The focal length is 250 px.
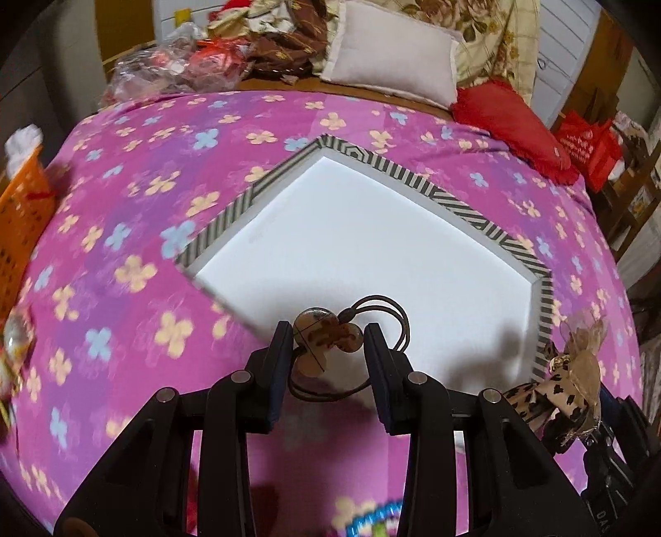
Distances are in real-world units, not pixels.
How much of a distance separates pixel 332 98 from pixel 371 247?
0.369 metres

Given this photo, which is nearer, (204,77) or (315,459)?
(315,459)

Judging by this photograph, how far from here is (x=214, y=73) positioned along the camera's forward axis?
45.2cm

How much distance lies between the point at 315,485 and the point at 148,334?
0.184 meters

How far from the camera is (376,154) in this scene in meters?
0.265

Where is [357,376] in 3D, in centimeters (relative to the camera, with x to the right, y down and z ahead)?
(2.3, 8.1, 18.4)

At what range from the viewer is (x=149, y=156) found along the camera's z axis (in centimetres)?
29.4

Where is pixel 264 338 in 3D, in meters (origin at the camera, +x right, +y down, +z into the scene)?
(-0.049, 0.053, 0.190)

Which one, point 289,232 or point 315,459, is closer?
point 315,459

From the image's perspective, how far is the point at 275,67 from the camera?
0.502 metres

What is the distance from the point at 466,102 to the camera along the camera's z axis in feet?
1.727

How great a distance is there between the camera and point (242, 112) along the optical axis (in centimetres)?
36.6

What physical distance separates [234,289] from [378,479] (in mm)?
197

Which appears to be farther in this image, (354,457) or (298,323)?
(354,457)

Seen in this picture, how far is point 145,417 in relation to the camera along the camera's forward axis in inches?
2.10

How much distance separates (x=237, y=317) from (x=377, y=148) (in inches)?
11.22

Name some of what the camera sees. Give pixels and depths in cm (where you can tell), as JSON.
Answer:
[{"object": "brown bead tie", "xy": [326, 336]}, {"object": "white tray", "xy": [413, 231], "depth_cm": 25.9}]

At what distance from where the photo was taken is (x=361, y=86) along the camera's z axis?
55.8cm
